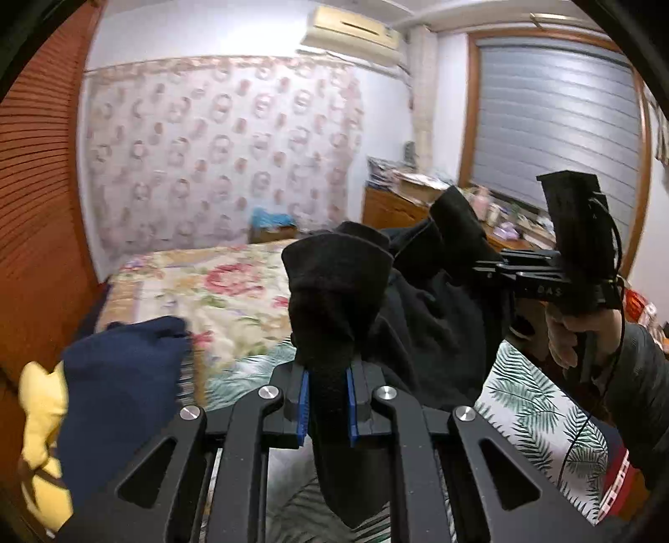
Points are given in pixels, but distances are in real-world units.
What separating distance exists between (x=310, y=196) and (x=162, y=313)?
1603 mm

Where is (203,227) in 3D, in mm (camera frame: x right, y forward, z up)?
(-955, 1804, 418)

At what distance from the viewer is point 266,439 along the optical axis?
0.067 metres

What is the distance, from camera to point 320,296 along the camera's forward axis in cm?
10.1

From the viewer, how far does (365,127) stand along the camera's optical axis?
6.487 ft

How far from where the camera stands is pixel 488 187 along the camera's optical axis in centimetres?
162.0

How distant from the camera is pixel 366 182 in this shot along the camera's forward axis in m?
2.254

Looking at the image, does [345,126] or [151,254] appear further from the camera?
[345,126]

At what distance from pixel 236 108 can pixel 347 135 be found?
3.104 ft

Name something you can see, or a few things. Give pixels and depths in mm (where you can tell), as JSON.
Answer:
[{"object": "dark blue garment", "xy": [121, 393], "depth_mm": 162}, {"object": "black garment", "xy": [422, 318]}, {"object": "cluttered wooden dresser", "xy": [402, 205], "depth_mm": 1901}, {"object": "palm-leaf sheet", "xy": [540, 414]}]

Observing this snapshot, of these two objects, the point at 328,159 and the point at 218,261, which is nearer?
the point at 218,261

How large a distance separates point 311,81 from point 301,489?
7.461 ft

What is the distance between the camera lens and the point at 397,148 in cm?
220.0

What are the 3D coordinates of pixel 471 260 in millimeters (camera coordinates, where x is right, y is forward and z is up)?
(129, 206, 19)

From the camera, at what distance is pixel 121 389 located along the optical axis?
164 mm

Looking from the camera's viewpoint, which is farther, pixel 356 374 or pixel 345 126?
pixel 345 126

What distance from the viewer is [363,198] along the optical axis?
2320 millimetres

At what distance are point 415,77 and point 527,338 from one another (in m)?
2.230
